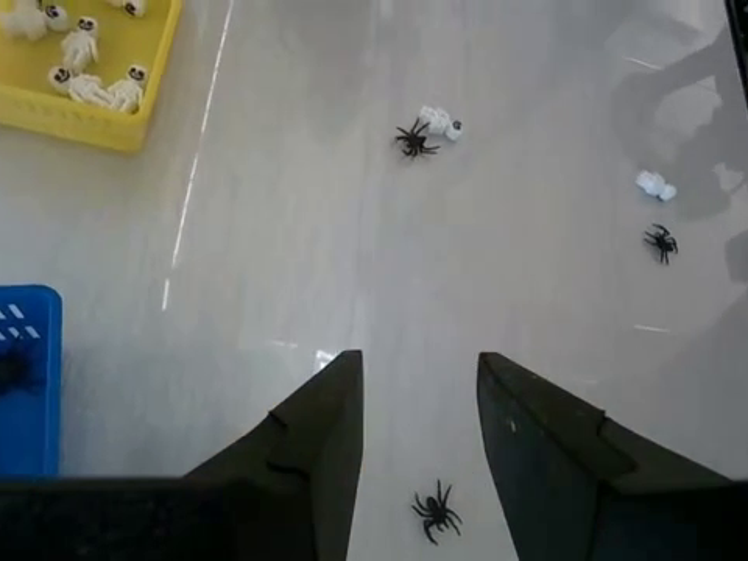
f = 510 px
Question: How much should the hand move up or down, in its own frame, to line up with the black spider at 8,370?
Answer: Shift 6.7 cm down.

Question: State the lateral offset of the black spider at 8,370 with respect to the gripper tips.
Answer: About 19.1 cm left.

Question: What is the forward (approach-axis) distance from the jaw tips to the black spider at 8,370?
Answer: About 11.8 cm, forward only.

